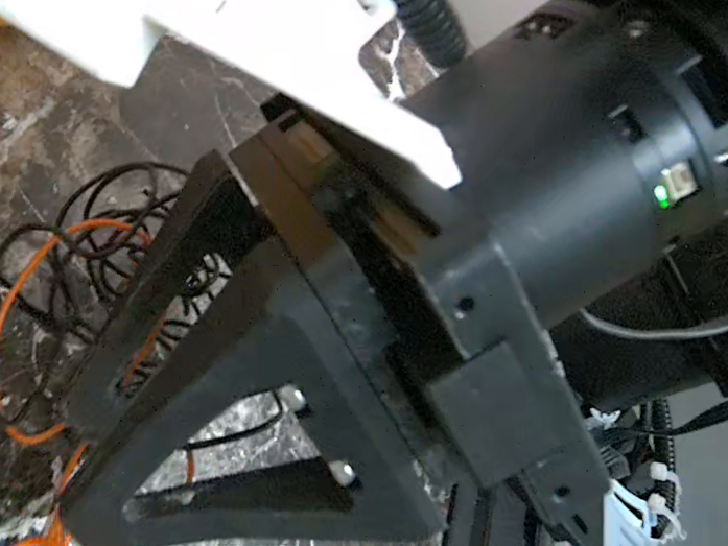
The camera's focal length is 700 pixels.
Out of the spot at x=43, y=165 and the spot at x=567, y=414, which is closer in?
spot at x=567, y=414
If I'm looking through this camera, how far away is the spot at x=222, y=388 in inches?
5.2
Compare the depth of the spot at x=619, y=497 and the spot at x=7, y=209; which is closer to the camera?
spot at x=7, y=209
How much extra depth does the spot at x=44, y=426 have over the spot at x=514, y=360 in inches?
2.2
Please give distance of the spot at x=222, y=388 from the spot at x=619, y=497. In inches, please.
13.5
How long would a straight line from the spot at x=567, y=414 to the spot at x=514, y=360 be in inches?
0.6
